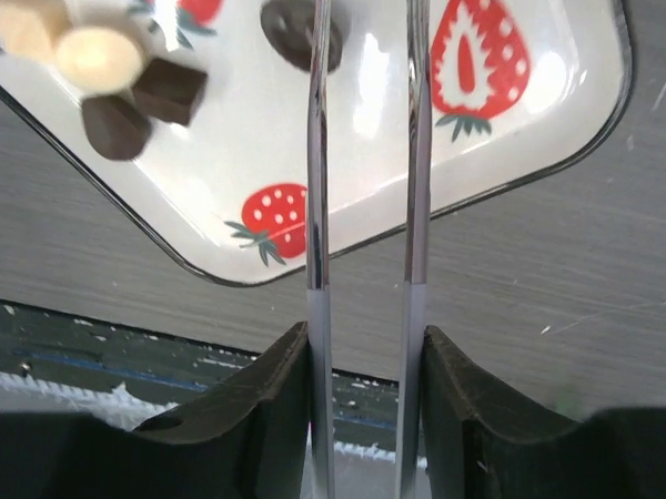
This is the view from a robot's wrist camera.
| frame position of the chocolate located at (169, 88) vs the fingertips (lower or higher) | higher |
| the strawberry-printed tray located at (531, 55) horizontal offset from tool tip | right: 7.2 cm |
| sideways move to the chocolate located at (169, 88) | left: 9.0 cm |
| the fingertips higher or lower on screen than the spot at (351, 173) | lower |
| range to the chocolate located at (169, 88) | 21.7 cm |
